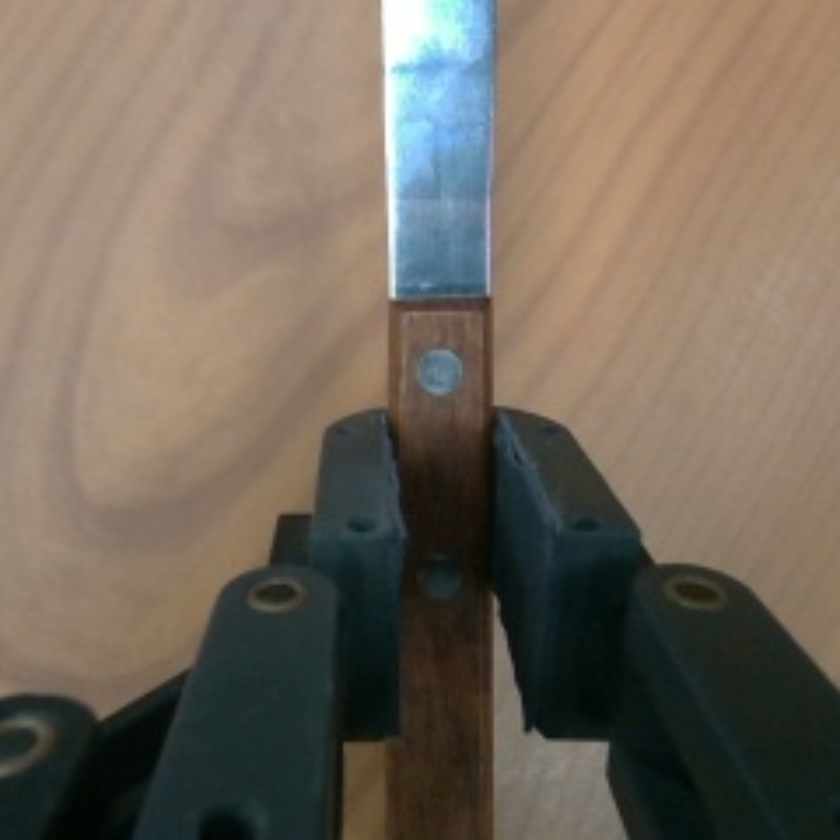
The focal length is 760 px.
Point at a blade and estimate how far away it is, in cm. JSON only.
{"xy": [439, 148], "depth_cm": 9.0}
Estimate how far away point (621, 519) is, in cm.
7.7
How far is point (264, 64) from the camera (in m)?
0.136
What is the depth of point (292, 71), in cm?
13.6
